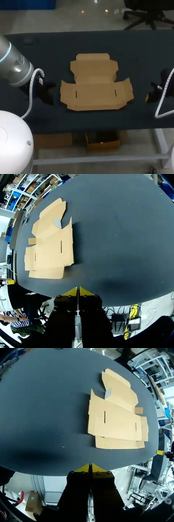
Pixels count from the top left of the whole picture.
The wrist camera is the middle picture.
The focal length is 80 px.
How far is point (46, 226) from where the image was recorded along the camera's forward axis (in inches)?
11.70

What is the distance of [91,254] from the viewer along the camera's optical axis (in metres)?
0.193

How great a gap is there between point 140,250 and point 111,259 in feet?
0.242

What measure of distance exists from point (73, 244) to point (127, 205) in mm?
204

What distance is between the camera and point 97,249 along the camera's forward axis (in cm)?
18.7

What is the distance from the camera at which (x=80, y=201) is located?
0.738 ft

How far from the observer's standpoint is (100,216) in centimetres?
18.8

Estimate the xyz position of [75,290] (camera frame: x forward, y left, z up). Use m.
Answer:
(0.097, 0.014, -0.039)

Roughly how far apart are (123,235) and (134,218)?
61mm

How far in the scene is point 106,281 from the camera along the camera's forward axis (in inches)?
6.79

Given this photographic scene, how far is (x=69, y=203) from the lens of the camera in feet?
0.820

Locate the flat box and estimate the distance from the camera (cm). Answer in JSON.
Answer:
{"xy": [51, 243], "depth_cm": 27.0}

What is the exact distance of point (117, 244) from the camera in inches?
6.56

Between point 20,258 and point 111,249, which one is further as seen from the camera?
point 20,258

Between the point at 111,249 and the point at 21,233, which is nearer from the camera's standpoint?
the point at 111,249

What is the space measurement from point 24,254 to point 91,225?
0.509 meters

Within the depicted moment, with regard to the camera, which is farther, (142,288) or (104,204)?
(104,204)

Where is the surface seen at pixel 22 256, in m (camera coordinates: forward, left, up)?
(0.436, 0.499, 0.036)
